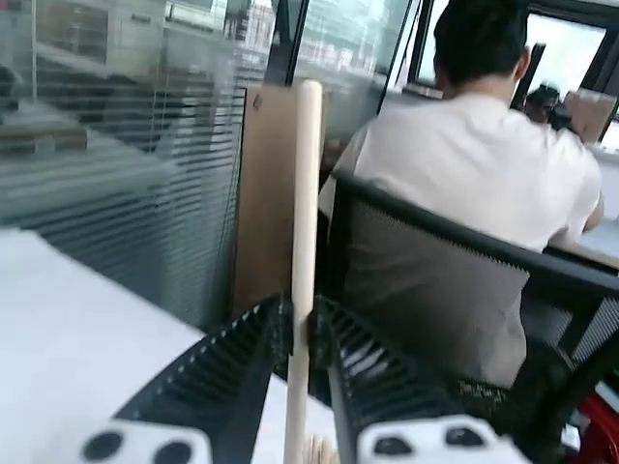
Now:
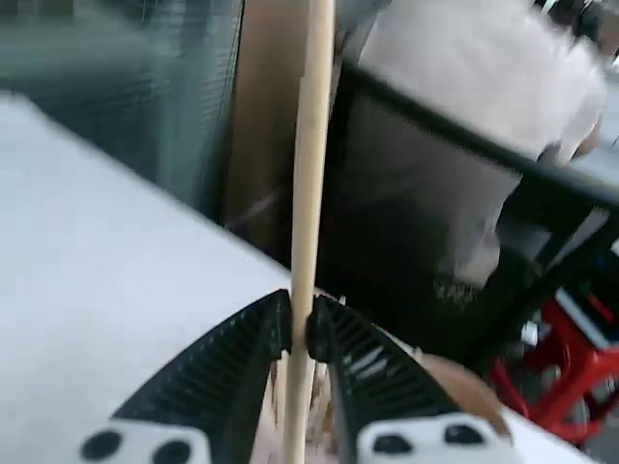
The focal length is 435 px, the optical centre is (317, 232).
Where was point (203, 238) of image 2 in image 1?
hidden
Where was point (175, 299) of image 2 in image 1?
hidden
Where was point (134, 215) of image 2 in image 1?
[138, 345]
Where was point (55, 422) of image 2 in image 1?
out of view
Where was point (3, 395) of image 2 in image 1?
out of view
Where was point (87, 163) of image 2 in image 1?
[92, 295]
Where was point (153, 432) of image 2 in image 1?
on the gripper
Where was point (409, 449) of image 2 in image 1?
on the gripper
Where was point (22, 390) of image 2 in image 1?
out of view
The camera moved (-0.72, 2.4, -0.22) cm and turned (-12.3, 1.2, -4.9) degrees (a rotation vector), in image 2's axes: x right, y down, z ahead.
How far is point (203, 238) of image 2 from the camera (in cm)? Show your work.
In image 1: hidden, so can't triangulate
Estimated depth ≈ 53.5 cm
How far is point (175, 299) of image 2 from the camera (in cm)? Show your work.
In image 1: hidden, so can't triangulate
Estimated depth ≈ 45.5 cm
